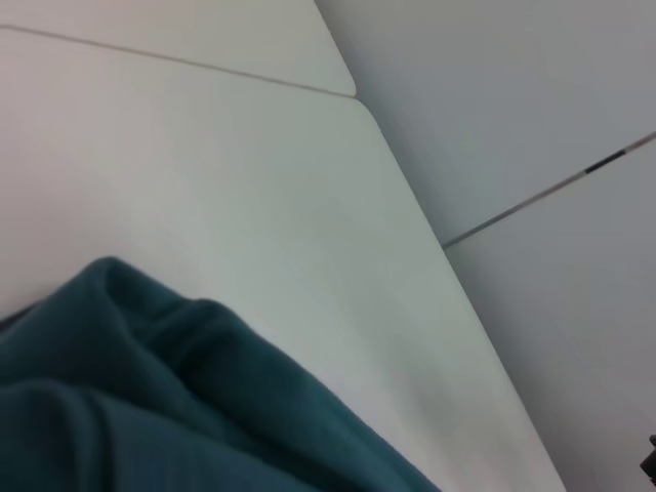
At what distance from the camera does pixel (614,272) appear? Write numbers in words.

Sixty-four centimetres.

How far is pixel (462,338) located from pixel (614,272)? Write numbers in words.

Seventeen centimetres.

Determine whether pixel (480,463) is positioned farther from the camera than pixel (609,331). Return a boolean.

False

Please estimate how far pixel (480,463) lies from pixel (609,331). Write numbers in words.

Twenty-two centimetres.

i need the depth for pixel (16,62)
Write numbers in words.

Thirty-five centimetres.

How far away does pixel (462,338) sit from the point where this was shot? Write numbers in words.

Sixty-three centimetres.

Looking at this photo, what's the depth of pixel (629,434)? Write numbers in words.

Sixty-six centimetres.

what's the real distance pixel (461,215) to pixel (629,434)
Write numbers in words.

Twenty-nine centimetres.

